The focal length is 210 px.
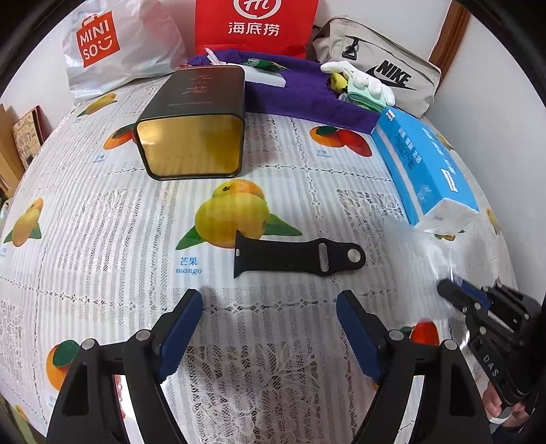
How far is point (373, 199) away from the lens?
186 mm

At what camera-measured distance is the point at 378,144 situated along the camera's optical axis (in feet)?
0.758

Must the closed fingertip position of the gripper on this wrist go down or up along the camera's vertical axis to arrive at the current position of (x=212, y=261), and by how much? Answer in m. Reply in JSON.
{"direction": "up", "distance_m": 0.019}

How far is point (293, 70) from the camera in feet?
1.035

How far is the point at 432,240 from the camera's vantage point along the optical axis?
17.3 cm

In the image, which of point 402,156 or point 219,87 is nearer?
point 219,87

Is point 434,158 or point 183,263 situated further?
point 434,158

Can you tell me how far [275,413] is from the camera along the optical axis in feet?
0.302

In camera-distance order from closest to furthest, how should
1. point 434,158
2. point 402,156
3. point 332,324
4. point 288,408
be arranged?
point 288,408 → point 332,324 → point 434,158 → point 402,156

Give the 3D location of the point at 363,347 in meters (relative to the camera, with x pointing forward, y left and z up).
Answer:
(0.072, -0.039, -0.046)

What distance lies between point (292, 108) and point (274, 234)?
17.1 cm

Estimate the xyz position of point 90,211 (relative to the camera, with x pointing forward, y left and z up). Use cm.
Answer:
(13.3, 15.7, 2.3)

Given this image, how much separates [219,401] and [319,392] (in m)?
0.061

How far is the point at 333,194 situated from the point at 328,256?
6.4cm

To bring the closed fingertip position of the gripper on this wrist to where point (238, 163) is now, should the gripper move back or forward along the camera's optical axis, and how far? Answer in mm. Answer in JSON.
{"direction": "forward", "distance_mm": 27}

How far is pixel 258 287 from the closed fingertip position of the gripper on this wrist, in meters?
0.008

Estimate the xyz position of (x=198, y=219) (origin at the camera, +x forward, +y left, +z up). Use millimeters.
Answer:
(145, 51, 13)

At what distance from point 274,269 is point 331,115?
0.212 meters

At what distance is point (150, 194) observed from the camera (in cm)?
15.0

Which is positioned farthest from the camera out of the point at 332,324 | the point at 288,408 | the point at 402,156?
the point at 402,156

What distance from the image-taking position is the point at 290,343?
0.376ft

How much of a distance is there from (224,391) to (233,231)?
0.106 m

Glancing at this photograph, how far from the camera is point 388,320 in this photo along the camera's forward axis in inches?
5.08

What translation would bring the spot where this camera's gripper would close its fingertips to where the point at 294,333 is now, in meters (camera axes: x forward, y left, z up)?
(-0.012, -0.016, -0.024)

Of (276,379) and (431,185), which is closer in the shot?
(276,379)

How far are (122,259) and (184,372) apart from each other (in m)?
0.086

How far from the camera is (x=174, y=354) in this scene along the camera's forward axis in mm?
69
